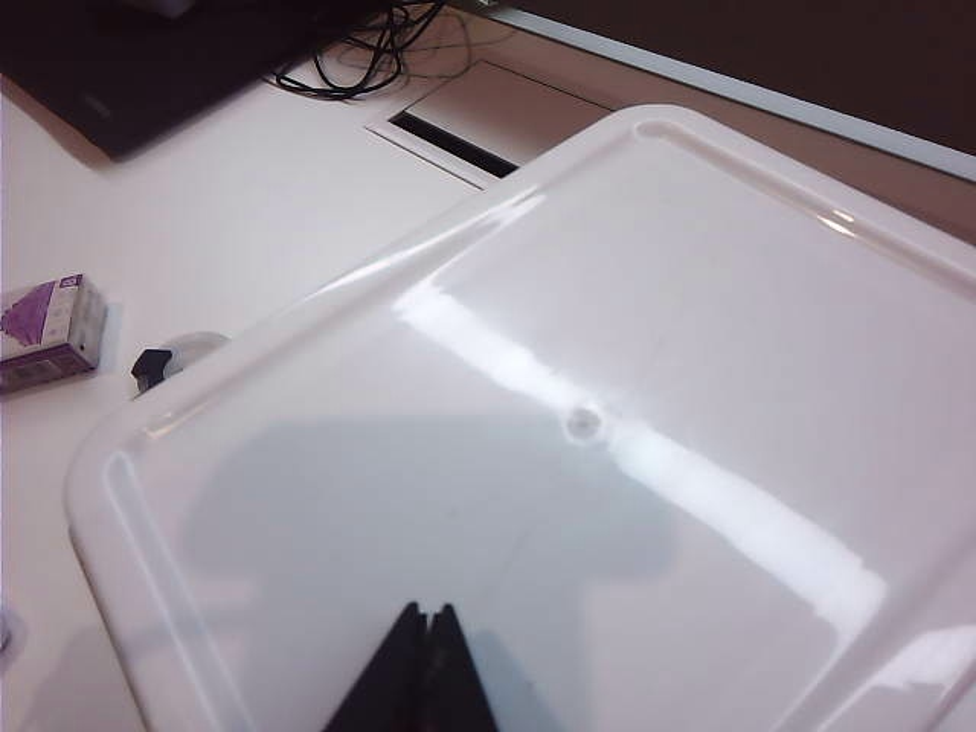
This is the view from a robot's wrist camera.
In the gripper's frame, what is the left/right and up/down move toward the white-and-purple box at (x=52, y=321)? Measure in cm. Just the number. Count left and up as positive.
22.8, -8.9
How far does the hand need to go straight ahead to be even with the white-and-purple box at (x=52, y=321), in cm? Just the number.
25.4
